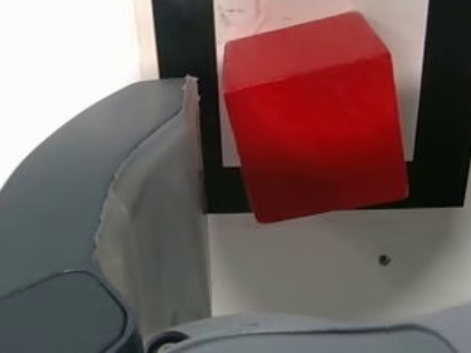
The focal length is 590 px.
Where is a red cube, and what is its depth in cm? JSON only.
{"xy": [308, 86], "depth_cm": 13.7}
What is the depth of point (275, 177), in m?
0.148
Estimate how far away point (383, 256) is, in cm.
20.5
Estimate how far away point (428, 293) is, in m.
0.210
